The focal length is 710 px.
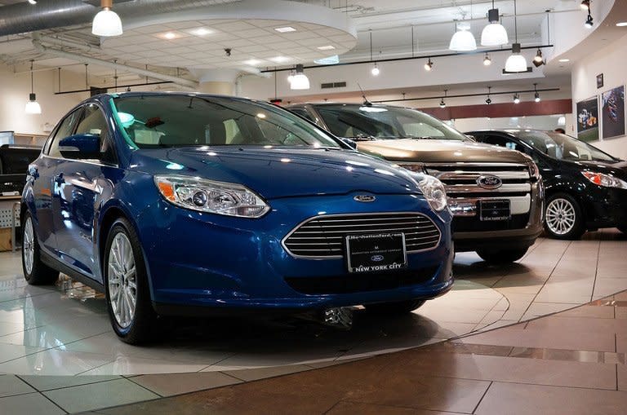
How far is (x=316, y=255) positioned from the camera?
2947mm

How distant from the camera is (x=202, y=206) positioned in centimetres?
300

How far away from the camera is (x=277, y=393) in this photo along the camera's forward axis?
2.61m

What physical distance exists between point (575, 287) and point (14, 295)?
154 inches

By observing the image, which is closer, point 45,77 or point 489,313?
point 489,313

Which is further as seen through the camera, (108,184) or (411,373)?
(108,184)

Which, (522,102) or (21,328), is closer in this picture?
(21,328)

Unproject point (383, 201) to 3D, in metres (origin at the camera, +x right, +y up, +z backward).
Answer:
(0.31, 0.03, -3.15)

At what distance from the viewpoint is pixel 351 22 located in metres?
14.3

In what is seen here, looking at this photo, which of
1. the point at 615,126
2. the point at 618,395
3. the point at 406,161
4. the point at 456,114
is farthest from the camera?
the point at 456,114

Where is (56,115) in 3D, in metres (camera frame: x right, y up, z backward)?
(-8.50, 3.05, -23.34)

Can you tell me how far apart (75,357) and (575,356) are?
2230mm

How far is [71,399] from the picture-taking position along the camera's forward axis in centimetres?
258

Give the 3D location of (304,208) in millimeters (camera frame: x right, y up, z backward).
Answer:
(-39, -3, -2963)

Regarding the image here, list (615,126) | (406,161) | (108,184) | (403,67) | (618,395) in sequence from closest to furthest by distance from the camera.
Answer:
(618,395) < (108,184) < (406,161) < (615,126) < (403,67)

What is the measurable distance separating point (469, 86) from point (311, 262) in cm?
1966

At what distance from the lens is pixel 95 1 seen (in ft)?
35.5

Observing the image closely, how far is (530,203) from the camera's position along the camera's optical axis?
17.7 ft

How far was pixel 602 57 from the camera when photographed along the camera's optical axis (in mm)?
14438

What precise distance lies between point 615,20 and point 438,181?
9048mm

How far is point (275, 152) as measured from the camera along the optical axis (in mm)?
3520

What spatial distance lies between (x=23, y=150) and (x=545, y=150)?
21.5 feet

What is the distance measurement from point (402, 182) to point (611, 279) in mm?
2666
